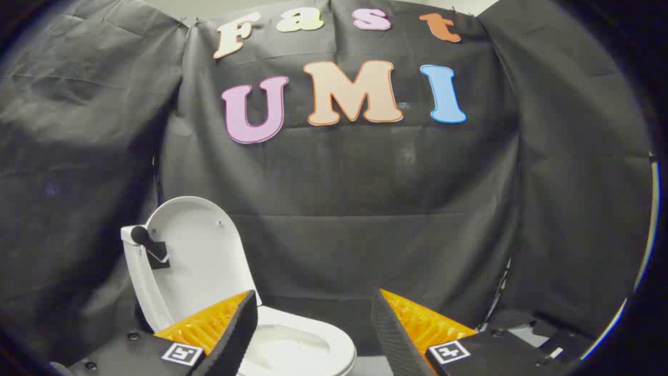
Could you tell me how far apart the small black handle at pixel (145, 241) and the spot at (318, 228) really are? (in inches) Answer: 22.9 in
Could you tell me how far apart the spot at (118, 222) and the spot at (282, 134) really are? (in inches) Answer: 30.1 in
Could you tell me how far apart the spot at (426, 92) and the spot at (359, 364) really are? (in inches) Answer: 46.1 in
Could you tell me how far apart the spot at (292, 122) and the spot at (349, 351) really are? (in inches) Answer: 33.0 in
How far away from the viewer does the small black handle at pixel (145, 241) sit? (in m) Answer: 0.380 m
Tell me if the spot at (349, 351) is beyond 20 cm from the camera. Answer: Yes
